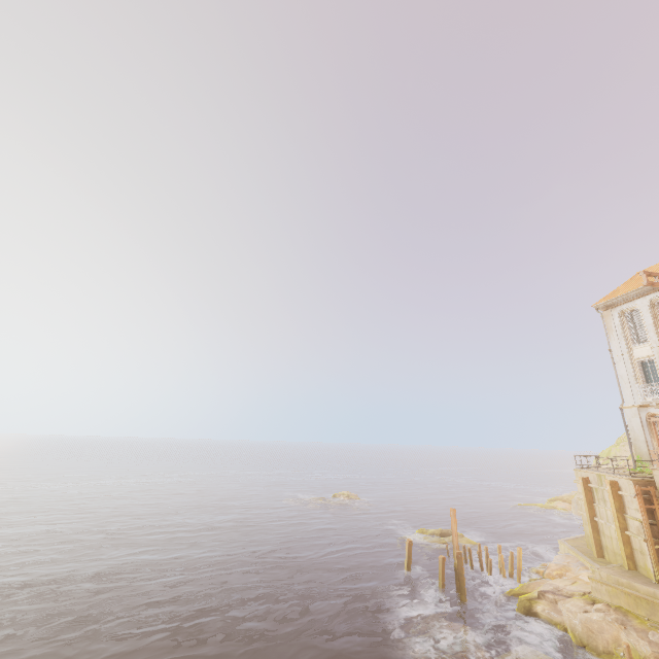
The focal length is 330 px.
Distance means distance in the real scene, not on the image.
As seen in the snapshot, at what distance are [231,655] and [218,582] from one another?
9433 millimetres

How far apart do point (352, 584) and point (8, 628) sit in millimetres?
21133

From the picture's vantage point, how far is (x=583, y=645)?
16859mm

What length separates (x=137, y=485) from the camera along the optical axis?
71.0 metres

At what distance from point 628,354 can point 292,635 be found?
3011 cm

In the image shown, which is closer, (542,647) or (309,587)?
(542,647)

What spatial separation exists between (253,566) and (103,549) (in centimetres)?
1536

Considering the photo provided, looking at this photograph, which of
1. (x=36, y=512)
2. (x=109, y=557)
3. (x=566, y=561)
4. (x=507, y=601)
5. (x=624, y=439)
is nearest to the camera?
(x=507, y=601)

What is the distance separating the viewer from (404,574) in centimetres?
2775

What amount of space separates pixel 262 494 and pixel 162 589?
42940 millimetres

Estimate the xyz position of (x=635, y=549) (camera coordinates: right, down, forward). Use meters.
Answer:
(17.85, 12.81, 19.20)

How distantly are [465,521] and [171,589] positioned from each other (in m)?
40.0

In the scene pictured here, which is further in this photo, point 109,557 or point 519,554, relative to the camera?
point 109,557

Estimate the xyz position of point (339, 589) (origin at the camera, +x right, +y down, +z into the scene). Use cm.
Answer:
(73, 1933, 2450)

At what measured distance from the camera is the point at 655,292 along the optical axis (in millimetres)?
23859

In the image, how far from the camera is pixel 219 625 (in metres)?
19.3

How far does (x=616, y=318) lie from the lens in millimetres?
26469

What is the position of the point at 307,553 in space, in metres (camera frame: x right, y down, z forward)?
(-2.15, 21.77, 32.03)

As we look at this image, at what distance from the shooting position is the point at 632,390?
81.4ft

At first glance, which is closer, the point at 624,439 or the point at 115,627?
the point at 115,627

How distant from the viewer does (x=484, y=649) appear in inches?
659

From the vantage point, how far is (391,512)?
171 feet

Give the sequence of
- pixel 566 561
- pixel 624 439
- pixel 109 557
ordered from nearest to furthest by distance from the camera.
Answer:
pixel 566 561, pixel 109 557, pixel 624 439
